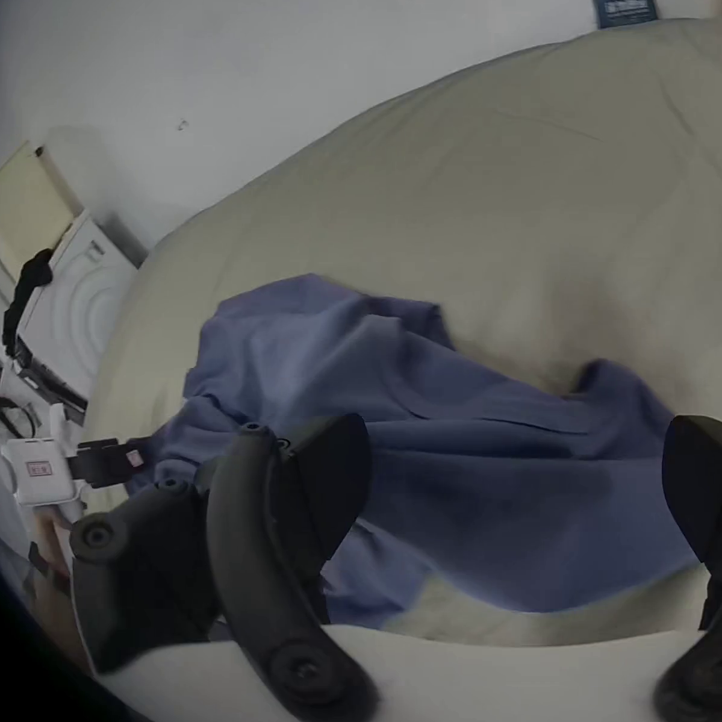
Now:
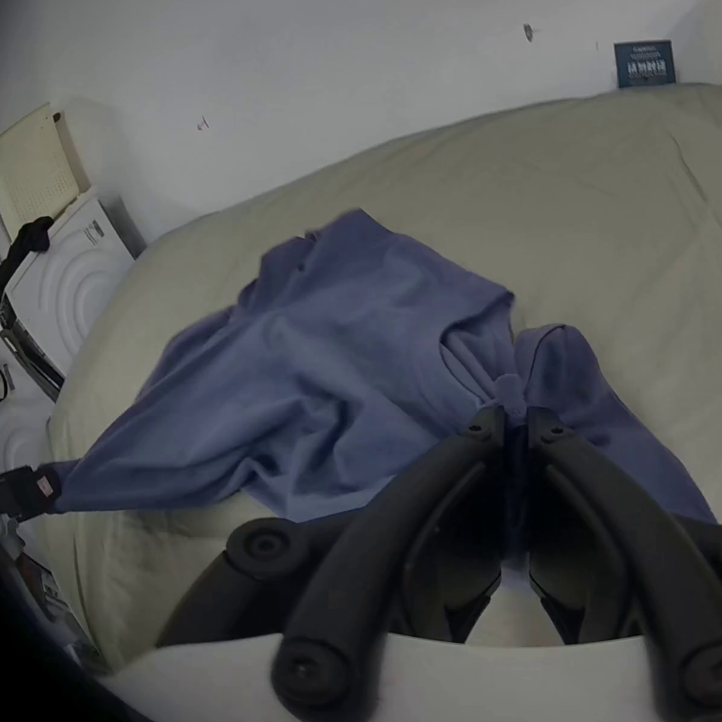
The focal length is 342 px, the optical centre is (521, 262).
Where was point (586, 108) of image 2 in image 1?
[565, 52]
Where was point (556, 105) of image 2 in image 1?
[534, 53]
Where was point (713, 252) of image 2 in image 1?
[705, 192]
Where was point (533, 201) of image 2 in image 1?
[514, 154]
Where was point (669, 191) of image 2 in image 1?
[655, 131]
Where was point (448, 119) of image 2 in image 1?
[425, 81]
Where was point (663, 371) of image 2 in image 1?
[656, 323]
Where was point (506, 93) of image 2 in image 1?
[482, 46]
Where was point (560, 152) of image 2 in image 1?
[540, 100]
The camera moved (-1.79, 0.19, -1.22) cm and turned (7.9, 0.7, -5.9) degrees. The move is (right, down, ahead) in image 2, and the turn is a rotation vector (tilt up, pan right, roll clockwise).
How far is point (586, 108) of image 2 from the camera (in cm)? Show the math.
In image 1: (565, 52)
Lens distortion: too large to triangulate
Depth ≈ 66.9 cm
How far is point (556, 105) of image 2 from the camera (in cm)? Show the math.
In image 1: (534, 53)
Lens distortion: too large to triangulate
Depth ≈ 72.7 cm
